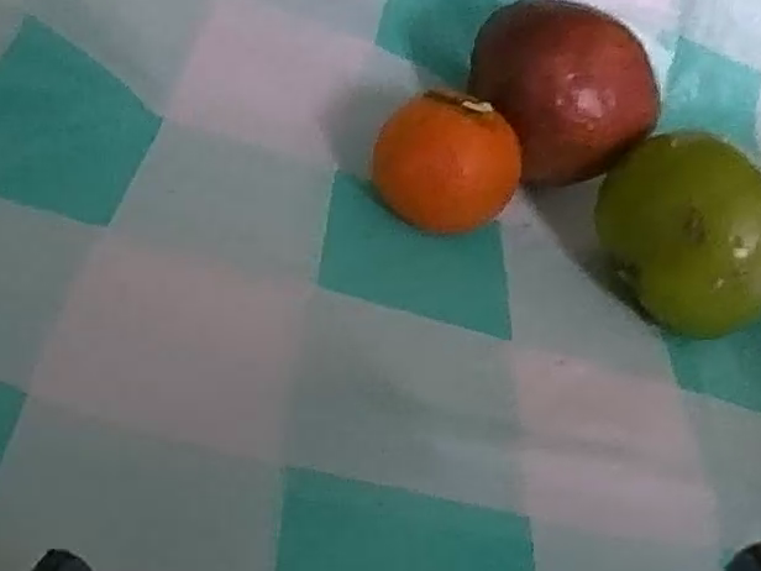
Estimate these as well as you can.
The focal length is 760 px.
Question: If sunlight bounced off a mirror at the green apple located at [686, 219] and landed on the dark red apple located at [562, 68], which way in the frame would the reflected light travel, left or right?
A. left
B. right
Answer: A.

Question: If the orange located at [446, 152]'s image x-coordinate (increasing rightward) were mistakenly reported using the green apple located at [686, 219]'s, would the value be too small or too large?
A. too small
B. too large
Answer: B.

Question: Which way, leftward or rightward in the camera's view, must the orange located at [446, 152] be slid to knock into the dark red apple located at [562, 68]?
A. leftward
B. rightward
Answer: B.

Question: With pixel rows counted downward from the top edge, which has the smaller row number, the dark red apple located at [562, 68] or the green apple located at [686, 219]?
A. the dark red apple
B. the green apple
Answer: A.

